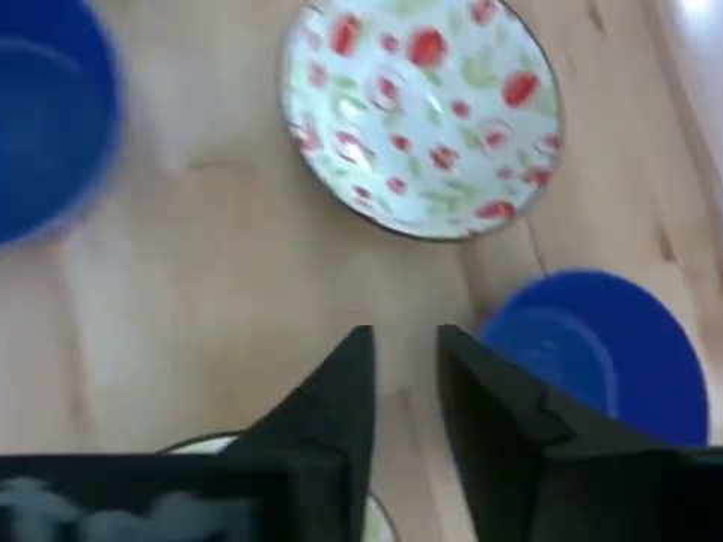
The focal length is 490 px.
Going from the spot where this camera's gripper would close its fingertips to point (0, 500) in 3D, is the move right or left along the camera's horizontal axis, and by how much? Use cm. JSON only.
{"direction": "left", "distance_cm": 3.9}

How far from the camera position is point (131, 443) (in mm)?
206

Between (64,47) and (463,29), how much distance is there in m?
0.179

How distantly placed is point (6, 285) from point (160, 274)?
0.060m

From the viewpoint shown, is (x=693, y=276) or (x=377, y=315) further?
(x=693, y=276)

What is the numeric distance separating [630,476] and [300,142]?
7.07 inches

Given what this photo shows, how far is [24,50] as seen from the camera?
8.56 inches

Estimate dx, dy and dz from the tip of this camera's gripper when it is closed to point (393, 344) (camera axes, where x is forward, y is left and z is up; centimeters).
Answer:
(12.6, -0.3, -1.6)

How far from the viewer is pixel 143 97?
0.226m

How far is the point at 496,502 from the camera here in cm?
7.7

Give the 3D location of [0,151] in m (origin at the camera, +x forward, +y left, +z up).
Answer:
(0.211, 0.155, 0.051)

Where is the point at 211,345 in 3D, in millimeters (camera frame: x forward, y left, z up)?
(217, 66, -33)

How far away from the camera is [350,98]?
0.237 m

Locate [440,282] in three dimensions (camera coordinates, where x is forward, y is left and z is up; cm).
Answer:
(24.4, -4.0, -0.6)

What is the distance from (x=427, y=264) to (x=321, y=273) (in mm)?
53

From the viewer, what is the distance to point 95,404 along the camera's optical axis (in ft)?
0.672

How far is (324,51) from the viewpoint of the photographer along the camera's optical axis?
22.7 cm

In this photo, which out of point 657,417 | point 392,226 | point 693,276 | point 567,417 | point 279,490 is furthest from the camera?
point 693,276

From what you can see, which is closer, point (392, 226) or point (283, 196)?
point (392, 226)

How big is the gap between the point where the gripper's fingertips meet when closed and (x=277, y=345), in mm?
126

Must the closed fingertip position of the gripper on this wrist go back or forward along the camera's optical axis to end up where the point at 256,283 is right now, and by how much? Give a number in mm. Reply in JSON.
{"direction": "forward", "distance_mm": 116}

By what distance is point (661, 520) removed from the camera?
0.040 m

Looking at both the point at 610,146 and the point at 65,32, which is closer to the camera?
the point at 65,32

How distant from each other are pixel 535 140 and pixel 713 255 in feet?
0.511

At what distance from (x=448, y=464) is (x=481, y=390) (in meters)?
0.169

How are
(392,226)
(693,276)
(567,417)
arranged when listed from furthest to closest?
(693,276), (392,226), (567,417)

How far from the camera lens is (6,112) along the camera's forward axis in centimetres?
21.3
